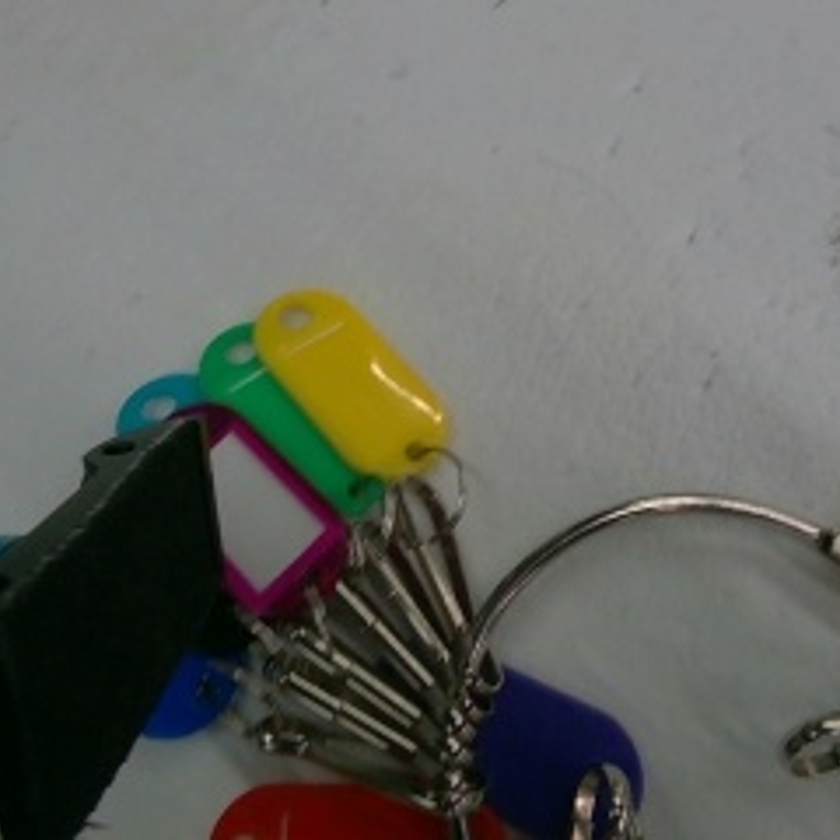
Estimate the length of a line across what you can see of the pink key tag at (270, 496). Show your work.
Physical size ≈ 3.1 cm
Endpoints: (255, 433), (297, 606)
Size in the image = √((297 − 255)² + (606 − 433)²) = 178 px
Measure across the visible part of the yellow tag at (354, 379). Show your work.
Physical size ≈ 2.1 cm
Endpoints: (312, 419), (391, 346)
Size in the image = √((391 − 312)² + (419 − 346)²) = 108 px
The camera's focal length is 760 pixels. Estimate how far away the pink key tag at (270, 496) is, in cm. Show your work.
Depth = focal length × physical size / size in the image = 760 × 3.1 / 178 = 13.2 cm
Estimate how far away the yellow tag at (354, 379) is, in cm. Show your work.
Depth = focal length × physical size / size in the image = 760 × 2.1 / 108 = 14.8 cm
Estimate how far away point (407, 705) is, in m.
0.122
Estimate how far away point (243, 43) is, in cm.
18.6
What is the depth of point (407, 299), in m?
0.157
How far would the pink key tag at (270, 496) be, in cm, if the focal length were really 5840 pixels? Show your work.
Depth = focal length × physical size / size in the image = 5840 × 3.1 / 178 = 101.7 cm
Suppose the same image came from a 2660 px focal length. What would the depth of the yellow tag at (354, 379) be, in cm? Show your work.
Depth = focal length × physical size / size in the image = 2660 × 2.1 / 108 = 51.7 cm
